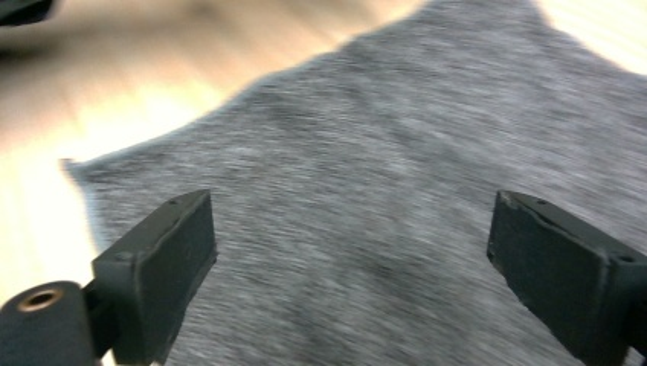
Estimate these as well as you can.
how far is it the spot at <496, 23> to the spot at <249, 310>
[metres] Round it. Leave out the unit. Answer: 0.23
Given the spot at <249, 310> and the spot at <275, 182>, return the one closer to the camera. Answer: spot at <249, 310>
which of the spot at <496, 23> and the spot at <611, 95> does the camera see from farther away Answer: spot at <496, 23>
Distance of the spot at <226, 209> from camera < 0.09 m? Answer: no
